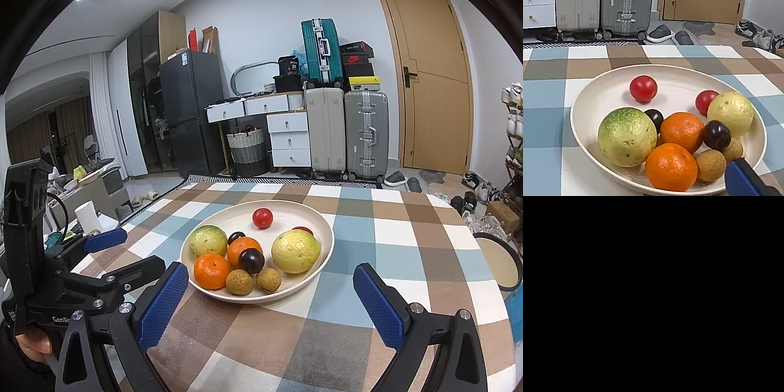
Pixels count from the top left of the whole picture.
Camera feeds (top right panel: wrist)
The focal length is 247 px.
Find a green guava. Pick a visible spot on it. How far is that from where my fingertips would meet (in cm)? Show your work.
Where the fingertips would meet: at (620, 149), depth: about 13.1 cm
Green guava: at (625, 136), depth: about 20.0 cm
Forward = object depth - fingertip depth = 20.0 - 13.1 = 6.9 cm
Right of the fingertips: about 0.4 cm
Down from the fingertips: about 0.7 cm
Total distance = sqrt(forward^2 + right^2 + down^2) = sqrt(6.9^2 + 0.4^2 + 0.7^2) = 6.9 cm
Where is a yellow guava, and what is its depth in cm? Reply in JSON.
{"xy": [731, 113], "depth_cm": 23.8}
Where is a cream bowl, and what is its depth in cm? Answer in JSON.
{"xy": [611, 85], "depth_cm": 32.4}
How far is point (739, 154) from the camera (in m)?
0.220
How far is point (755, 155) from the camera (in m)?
0.218
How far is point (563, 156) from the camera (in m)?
0.239
